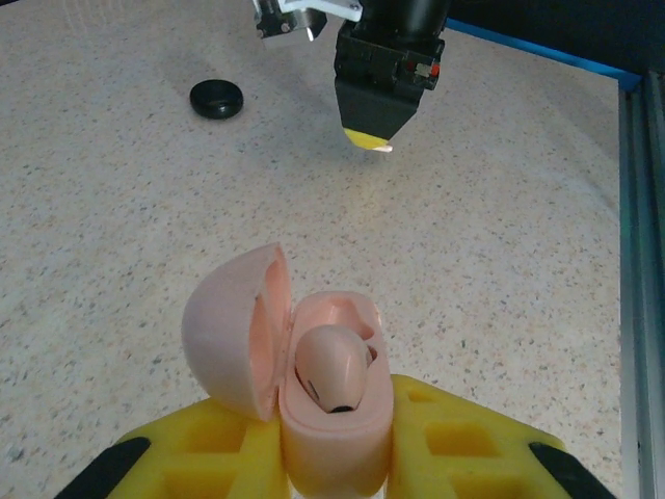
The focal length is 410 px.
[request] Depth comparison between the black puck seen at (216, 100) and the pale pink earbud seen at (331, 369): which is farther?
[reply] The black puck
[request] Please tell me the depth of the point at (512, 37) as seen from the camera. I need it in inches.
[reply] Roughly 23.4 in
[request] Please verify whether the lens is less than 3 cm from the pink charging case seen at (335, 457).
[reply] No
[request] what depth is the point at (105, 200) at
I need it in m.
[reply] Roughly 0.300 m
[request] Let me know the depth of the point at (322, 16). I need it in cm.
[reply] Roughly 27.5 cm
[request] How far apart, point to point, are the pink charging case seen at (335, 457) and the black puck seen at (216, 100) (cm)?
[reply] Roughly 36.2 cm
